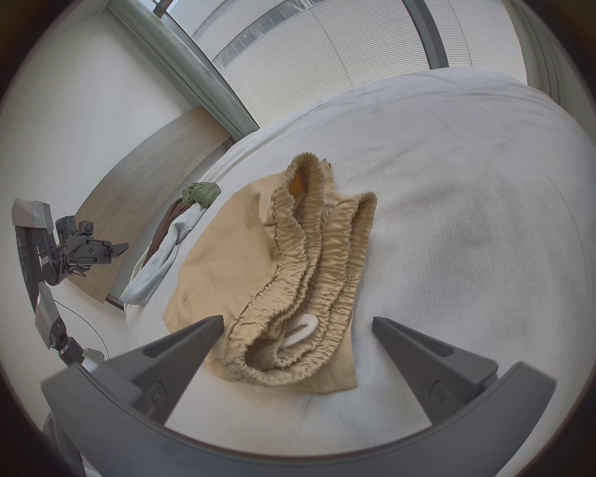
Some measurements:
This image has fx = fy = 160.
**Question:** So how far away from us is the surface at (x=310, y=192) in this picture? (Unit: cm)
**Answer:** Measured from the camera, the surface at (x=310, y=192) is 11.7 centimeters away.

**Question:** What distance separates the surface at (x=298, y=307) from the camera? (Unit: cm)
**Answer:** The z-distance from the camera to the surface at (x=298, y=307) is 9.9 centimeters.

**Question:** What is the distance between the camera and the surface at (x=409, y=353)? (Unit: cm)
**Answer:** Measured from the camera, the surface at (x=409, y=353) is 5.4 centimeters away.

**Question:** Can you tell me whether the surface at (x=388, y=334) or the surface at (x=386, y=266) is closer to the camera?
**Answer:** When the surface at (x=388, y=334) and the surface at (x=386, y=266) are compared by distance to the camera, the closer is the surface at (x=388, y=334).

**Question:** Could you estimate how far the surface at (x=294, y=302) is from the camera? (Unit: cm)
**Answer:** The surface at (x=294, y=302) sits 9.2 centimeters from the camera.

